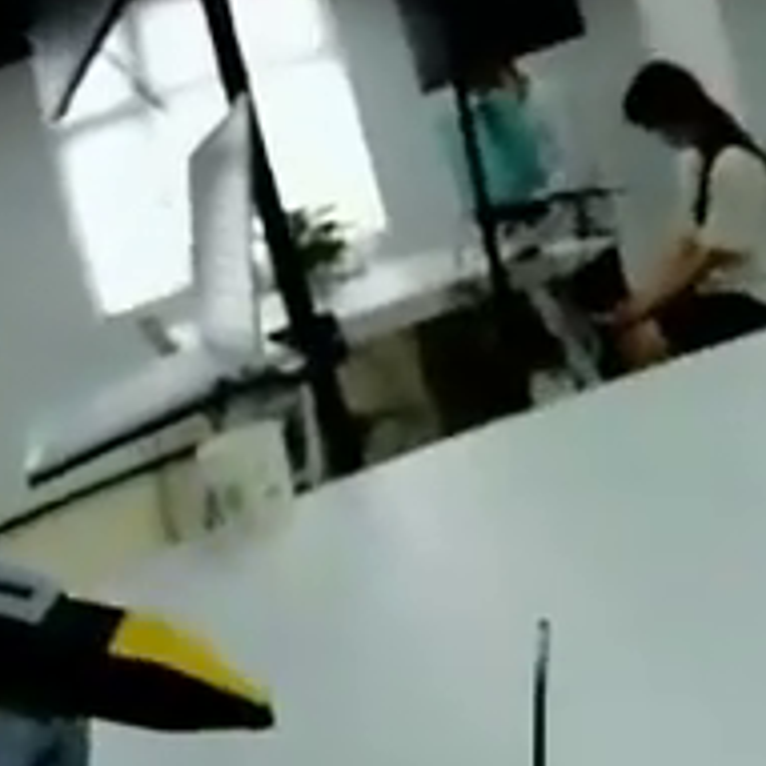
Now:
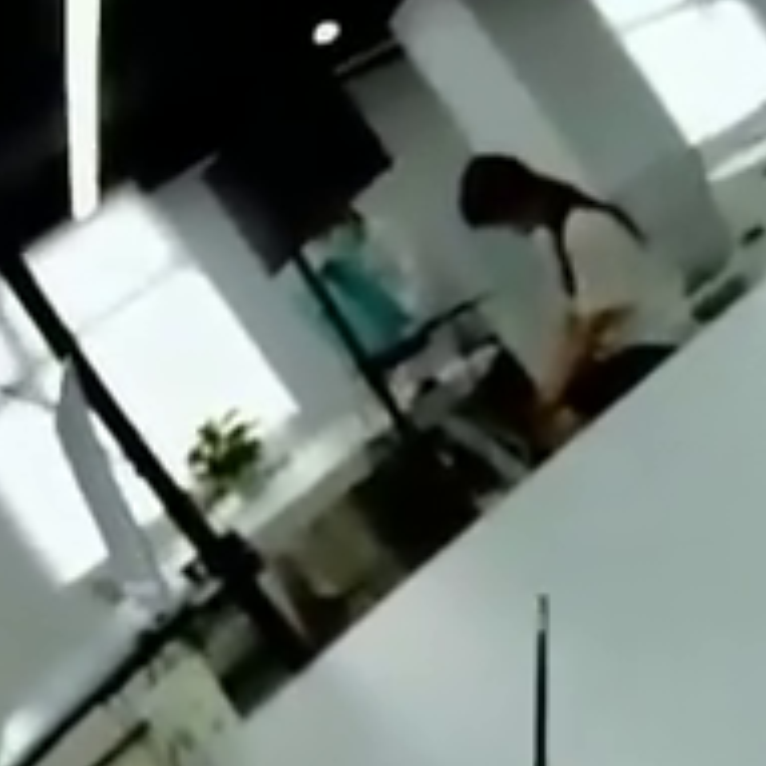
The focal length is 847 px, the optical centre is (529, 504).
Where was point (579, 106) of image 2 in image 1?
[763, 52]
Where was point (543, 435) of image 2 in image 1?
[621, 341]
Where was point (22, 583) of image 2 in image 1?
[68, 297]
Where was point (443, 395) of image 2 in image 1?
[542, 266]
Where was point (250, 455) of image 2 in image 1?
[330, 254]
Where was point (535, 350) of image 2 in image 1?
[642, 259]
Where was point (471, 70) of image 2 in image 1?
out of view
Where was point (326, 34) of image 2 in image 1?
out of view
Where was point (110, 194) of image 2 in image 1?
out of view
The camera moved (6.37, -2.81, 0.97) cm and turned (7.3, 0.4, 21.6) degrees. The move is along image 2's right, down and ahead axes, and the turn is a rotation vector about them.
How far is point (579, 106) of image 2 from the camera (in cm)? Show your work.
Match in image 1: (763, 52)
Lens distortion: too large to triangulate
Depth ≈ 388.7 cm
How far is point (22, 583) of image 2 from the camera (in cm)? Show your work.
Match in image 1: (68, 297)
Lens distortion: too large to triangulate
Depth ≈ 369.9 cm
